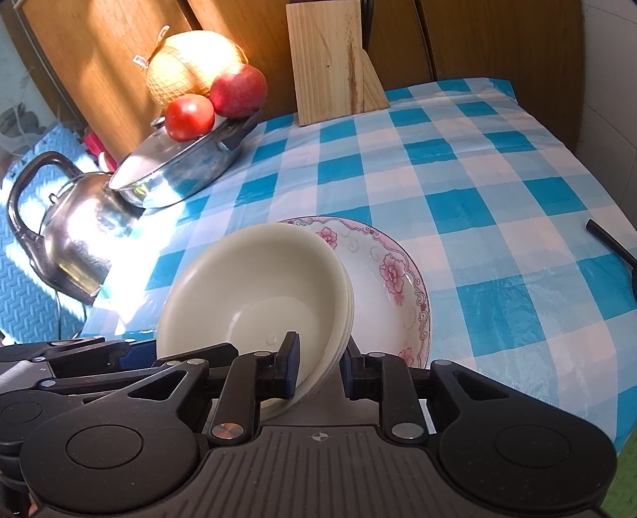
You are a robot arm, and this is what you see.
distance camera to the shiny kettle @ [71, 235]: 39.5 cm.
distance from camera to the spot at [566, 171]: 24.8 cm.
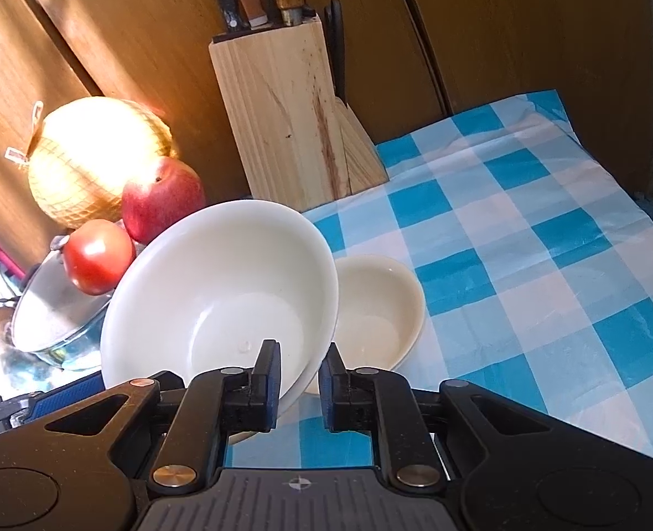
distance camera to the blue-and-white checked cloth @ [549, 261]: 30.0 cm.
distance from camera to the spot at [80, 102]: 35.9 cm.
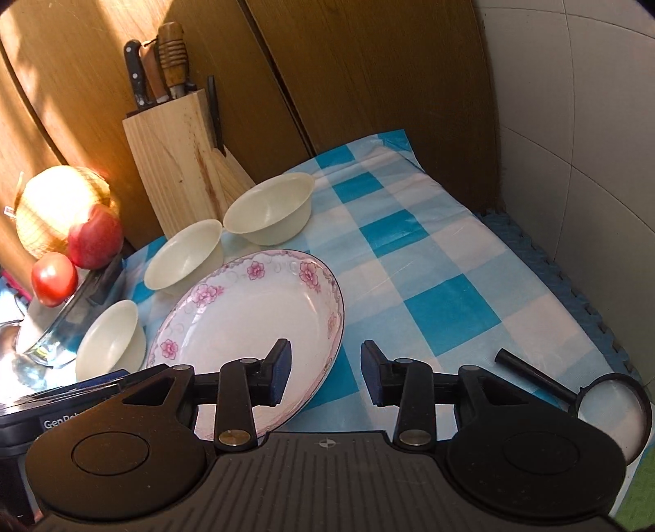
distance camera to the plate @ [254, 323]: 26.2 cm.
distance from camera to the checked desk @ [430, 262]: 25.3 cm.
